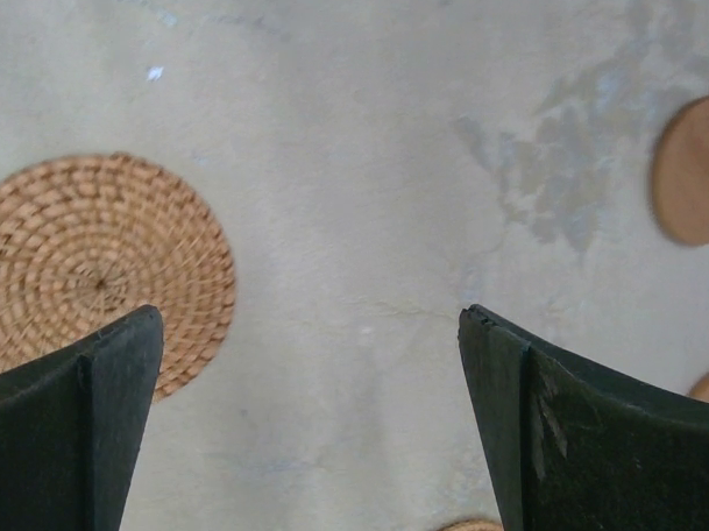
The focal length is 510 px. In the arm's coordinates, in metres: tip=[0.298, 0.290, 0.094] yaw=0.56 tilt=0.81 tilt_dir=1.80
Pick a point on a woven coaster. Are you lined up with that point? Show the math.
Woven coaster: pixel (91, 240)
Where the gripper would land if lowered straight down: (251, 273)
Offset right in the picture: about -0.065 m
Offset up in the picture: about 0.017 m
Picture right, in the arm's axes = (cos(yaw), sin(yaw)) = (cos(0.56), sin(0.56)) = (0.847, 0.531)
Picture up, in the arm's axes = (-sin(yaw), cos(yaw)) = (-0.531, 0.847)
Move = offset right * picture right + offset up * picture up = -0.065 * (0.847, 0.531) + 0.017 * (-0.531, 0.847) = (-0.064, -0.020) m
Goal = tip + move = (0.298, 0.290) + (-0.064, -0.020) = (0.234, 0.270) m
Length of the move = sqrt((-0.064)^2 + (-0.020)^2) = 0.067 m
Lined up (within 0.02 m)? 0.067 >= 0.02, so no
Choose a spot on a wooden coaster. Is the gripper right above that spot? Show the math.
Wooden coaster: pixel (708, 153)
Where the gripper would land if lowered straight down: (251, 273)
Offset right in the picture: about 0.279 m
Offset up in the picture: about 0.060 m
Picture right, in the arm's axes = (cos(yaw), sin(yaw)) = (cos(0.56), sin(0.56)) = (0.847, 0.531)
Picture up, in the arm's axes = (-sin(yaw), cos(yaw)) = (-0.531, 0.847)
Move = offset right * picture right + offset up * picture up = 0.279 * (0.847, 0.531) + 0.060 * (-0.531, 0.847) = (0.204, 0.199) m
Goal = tip + move = (0.298, 0.290) + (0.204, 0.199) = (0.502, 0.489) m
Length of the move = sqrt(0.204^2 + 0.199^2) = 0.285 m
Lined up (within 0.02 m)? 0.285 >= 0.02, so no
